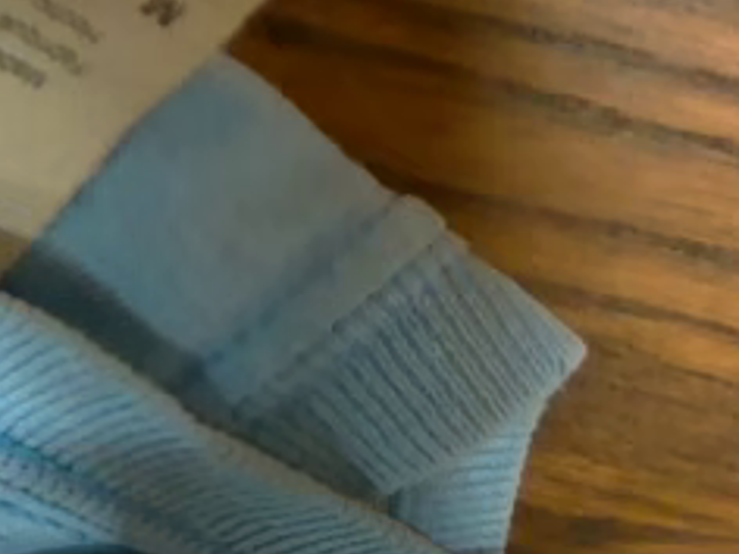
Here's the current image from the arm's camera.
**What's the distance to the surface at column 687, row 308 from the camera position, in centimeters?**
Maybe 9.9 centimeters.

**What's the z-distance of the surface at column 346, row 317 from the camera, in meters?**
Somewhere near 0.093 meters.

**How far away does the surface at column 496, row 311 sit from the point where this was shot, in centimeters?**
I'd say 9.5 centimeters.

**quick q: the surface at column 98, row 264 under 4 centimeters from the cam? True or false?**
false

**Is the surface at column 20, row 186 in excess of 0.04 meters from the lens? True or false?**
true

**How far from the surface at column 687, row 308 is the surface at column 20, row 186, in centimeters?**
About 6.3 centimeters, straight-line.

